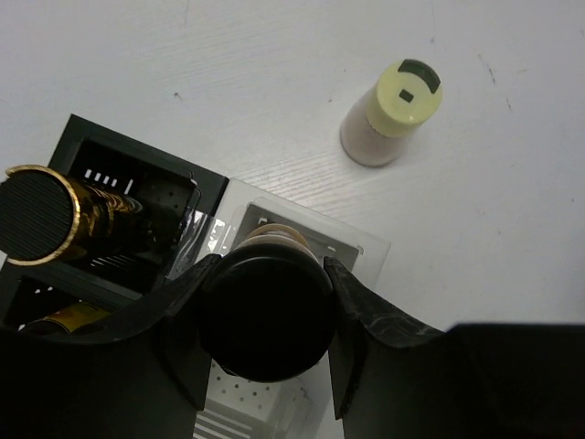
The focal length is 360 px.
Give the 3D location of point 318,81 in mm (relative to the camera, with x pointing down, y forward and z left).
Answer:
(-140, 356, -33)

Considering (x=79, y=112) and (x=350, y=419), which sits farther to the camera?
(x=79, y=112)

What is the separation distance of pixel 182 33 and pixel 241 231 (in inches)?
9.82

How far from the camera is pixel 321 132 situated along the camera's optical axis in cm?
35.3

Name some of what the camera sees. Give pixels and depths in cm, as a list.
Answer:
- black-capped bottle (265, 315): 10.3 cm
- white box (367, 249): 21.7 cm

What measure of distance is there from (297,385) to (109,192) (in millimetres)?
156

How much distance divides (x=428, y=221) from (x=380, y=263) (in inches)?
6.22

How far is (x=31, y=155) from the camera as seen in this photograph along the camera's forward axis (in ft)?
1.15

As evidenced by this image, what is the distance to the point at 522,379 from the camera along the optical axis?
3.1 centimetres

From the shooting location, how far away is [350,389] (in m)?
0.09

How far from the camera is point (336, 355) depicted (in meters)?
0.11

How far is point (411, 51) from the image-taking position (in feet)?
1.18

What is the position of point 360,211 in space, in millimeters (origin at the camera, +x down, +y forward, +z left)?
(-11, 350, -73)

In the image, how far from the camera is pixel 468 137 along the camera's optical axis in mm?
355

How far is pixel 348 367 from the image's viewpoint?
88mm

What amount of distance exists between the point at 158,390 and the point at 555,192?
410 mm

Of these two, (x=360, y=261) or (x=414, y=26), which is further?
(x=414, y=26)

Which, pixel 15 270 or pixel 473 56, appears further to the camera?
pixel 473 56
